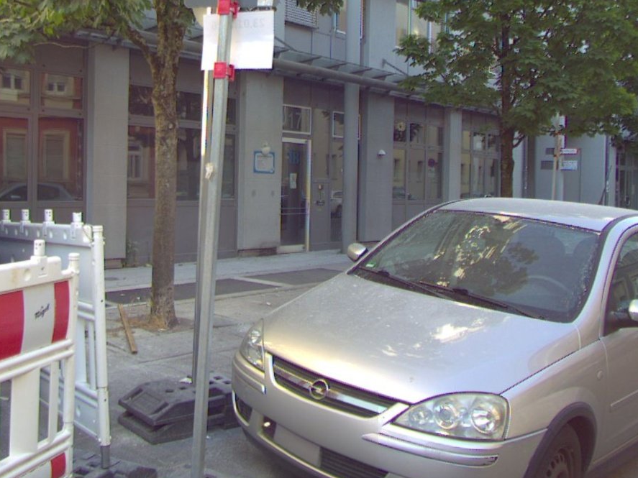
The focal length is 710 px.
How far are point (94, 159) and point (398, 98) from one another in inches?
355

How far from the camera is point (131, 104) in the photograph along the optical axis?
15.4 m

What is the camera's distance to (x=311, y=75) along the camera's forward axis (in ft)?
47.2

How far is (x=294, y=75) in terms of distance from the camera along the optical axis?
14.4 meters

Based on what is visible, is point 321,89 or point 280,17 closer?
point 280,17

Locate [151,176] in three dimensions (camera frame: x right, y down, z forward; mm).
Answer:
(-2799, -997, 11689)

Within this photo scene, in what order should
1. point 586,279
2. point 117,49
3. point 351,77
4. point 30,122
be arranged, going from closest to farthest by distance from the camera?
point 586,279 → point 30,122 → point 117,49 → point 351,77

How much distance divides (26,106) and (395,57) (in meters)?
9.66

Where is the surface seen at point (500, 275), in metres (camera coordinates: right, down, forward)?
(0.95, 0.18, 4.05)

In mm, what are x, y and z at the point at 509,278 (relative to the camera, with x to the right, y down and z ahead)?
(995, 197, 4071)

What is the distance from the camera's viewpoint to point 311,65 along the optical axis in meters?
12.8

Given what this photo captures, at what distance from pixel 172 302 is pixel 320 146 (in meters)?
10.8

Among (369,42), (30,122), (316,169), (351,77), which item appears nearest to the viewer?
(30,122)

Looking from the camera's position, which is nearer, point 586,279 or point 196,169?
point 586,279

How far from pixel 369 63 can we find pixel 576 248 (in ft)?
35.2

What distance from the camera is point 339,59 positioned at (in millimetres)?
13503

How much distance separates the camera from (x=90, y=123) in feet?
34.8

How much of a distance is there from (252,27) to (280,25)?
113 millimetres

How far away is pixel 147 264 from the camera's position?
11.5 m

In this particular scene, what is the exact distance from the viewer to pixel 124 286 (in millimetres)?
9167

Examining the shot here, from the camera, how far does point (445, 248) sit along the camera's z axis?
436 centimetres

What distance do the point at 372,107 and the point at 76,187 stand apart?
796cm

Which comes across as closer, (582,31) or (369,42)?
(582,31)
